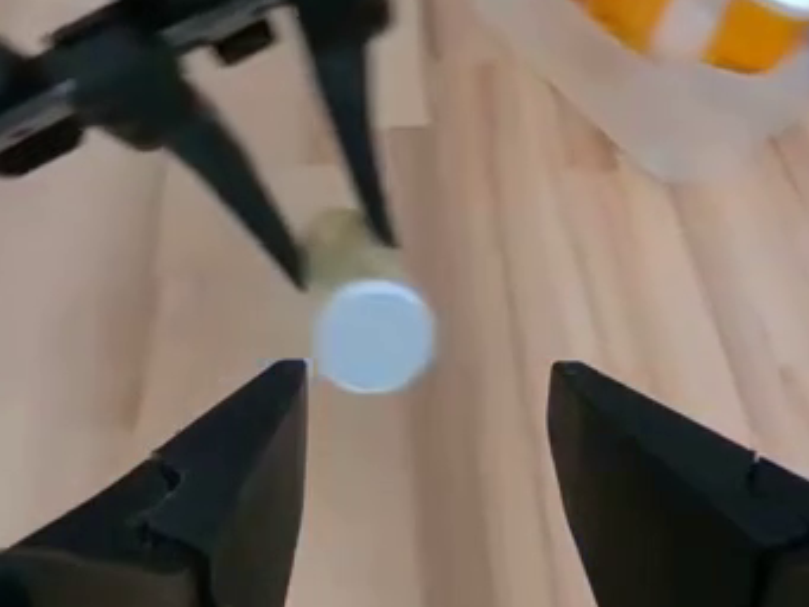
Estimate the straight-line distance from the gripper tips to the white cap at x=373, y=333. (Unit: mm)

62

